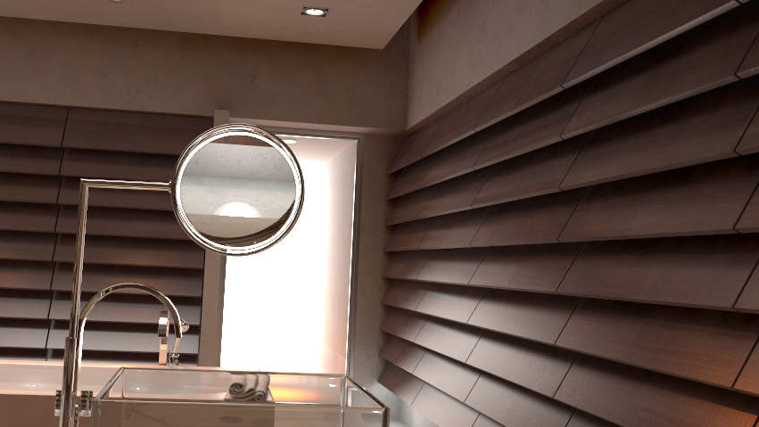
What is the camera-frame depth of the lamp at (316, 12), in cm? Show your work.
Edge pixels: (301, 10), (328, 13)
True size parallel to the image plane ≈ 16.1 cm
Size in pixels = √((328 - 301)² + (13 - 10)²) = 27 px
Focal length ≈ 790 px
Depth = focal length · true size / size in pixels = 790 · 16.1 / 27 = 471.1 cm
